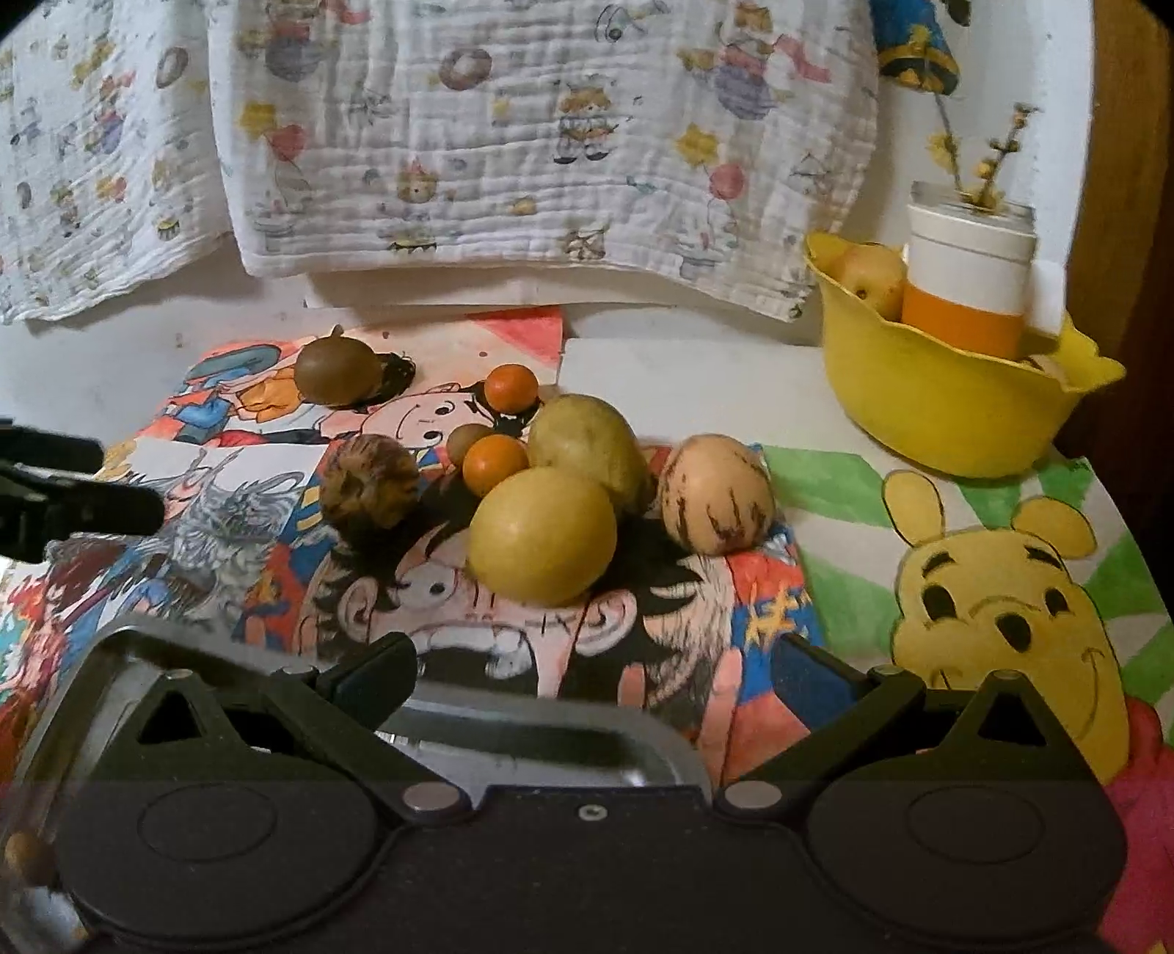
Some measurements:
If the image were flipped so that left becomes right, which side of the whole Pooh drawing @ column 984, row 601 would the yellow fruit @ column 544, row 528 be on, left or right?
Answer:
right
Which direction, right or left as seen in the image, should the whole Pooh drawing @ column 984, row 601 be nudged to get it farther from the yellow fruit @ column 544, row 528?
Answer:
right
